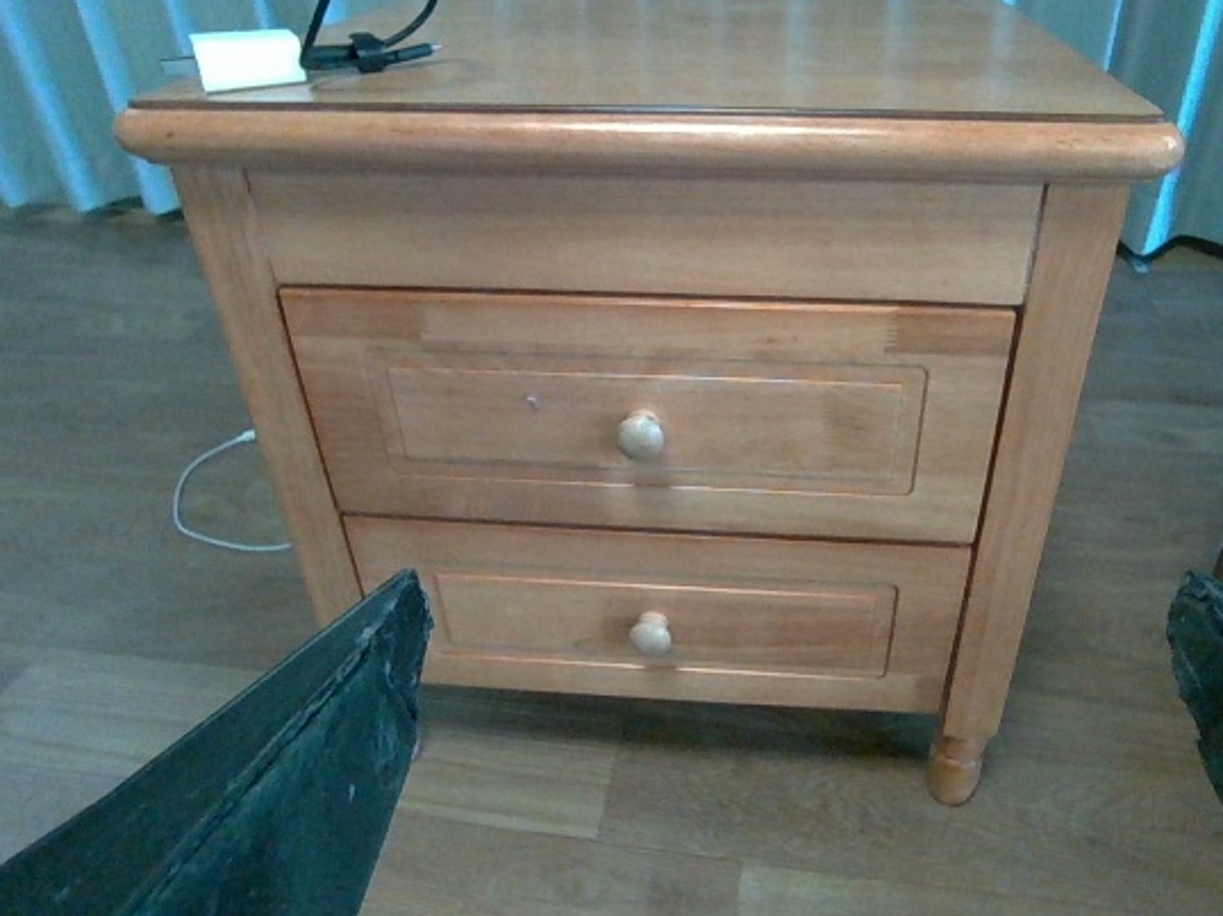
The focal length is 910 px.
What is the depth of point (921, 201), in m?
0.408
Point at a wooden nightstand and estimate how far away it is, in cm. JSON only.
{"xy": [662, 321], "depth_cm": 45.3}
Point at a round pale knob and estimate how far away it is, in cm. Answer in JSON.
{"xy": [651, 639], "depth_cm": 55.9}
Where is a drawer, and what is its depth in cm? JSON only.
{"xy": [717, 417], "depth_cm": 48.2}
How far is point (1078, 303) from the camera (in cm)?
42.9
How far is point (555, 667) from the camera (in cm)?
60.1
